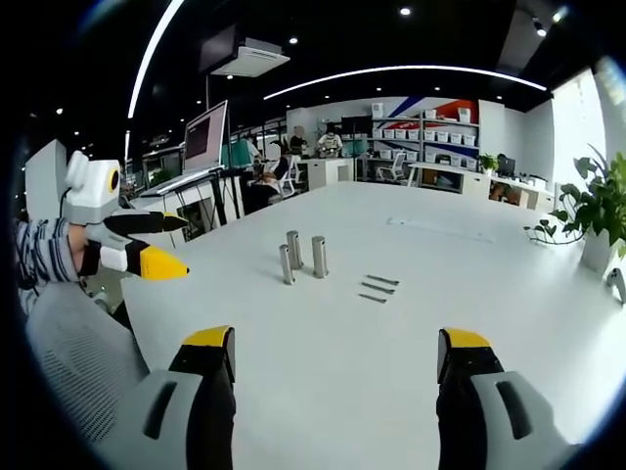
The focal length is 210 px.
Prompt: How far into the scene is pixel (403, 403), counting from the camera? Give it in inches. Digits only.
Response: 5.1

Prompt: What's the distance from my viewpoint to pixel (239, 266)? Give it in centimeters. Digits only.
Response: 36.2

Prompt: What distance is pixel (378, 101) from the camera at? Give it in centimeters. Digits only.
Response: 478.2

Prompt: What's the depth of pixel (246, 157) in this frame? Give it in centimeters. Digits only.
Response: 168.0

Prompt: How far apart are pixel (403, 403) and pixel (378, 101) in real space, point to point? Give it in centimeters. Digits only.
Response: 631.6

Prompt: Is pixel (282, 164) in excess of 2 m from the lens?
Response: yes

